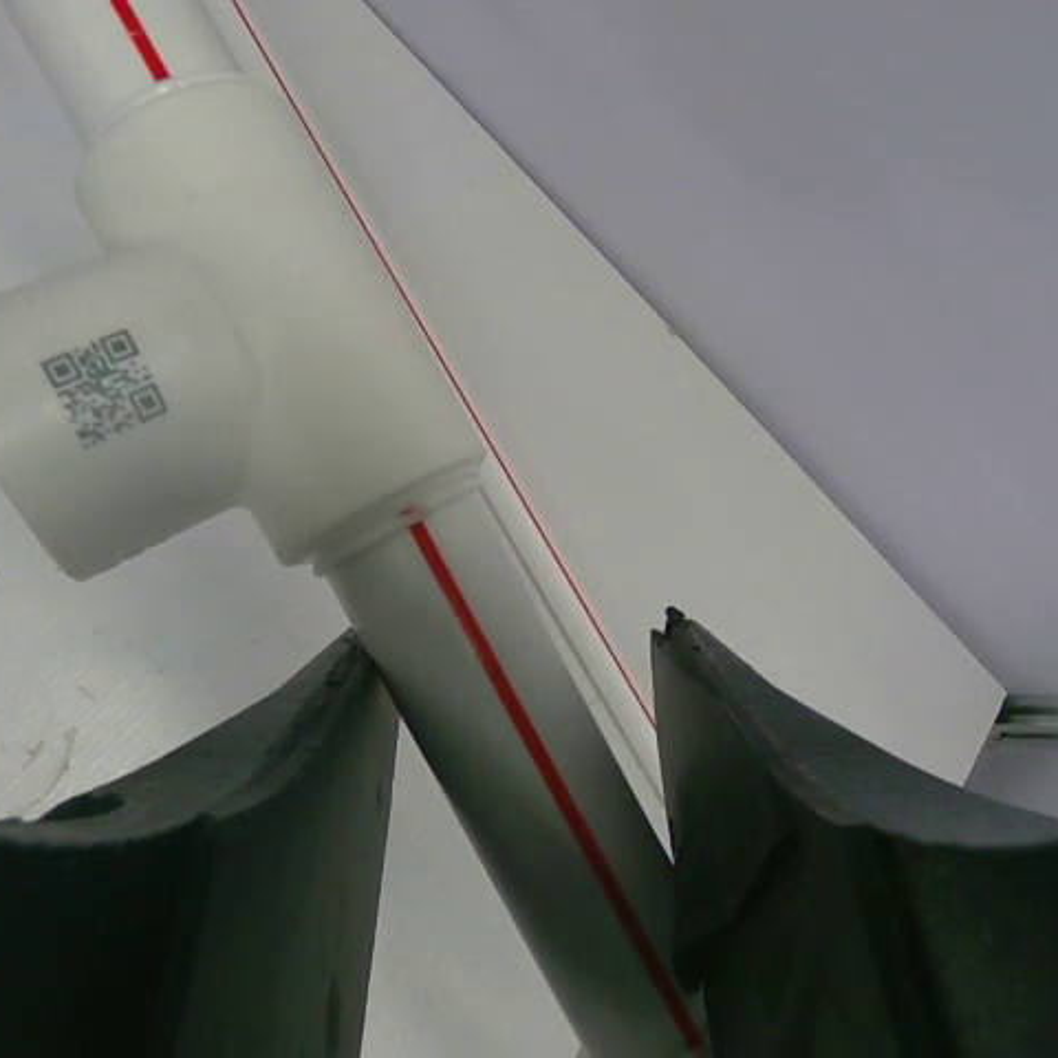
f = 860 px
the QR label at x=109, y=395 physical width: 1.0 centimeters
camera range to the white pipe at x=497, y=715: 12.0 centimeters
